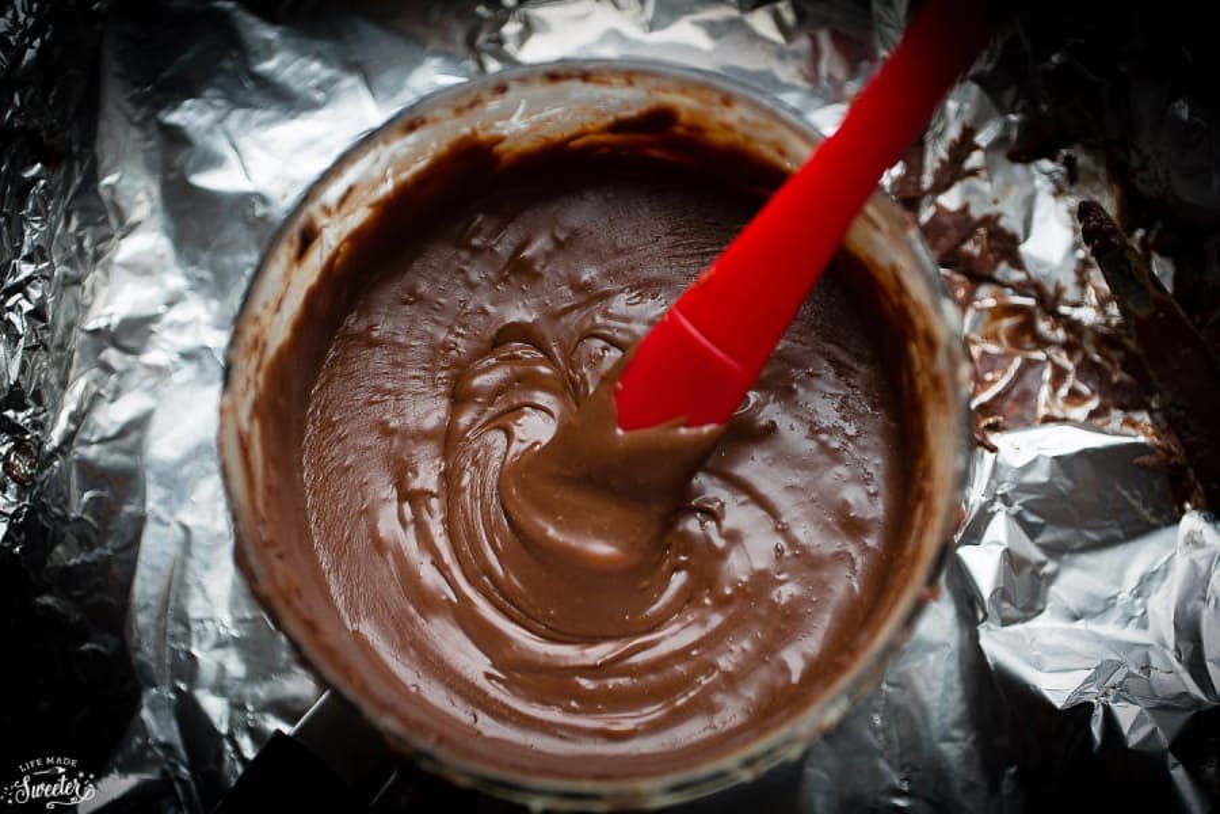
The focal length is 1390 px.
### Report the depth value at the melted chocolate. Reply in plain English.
In this image, the depth of the melted chocolate is roughly 12.4 inches.

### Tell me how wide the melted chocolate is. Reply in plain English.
For the melted chocolate, the width is 6.0 inches.

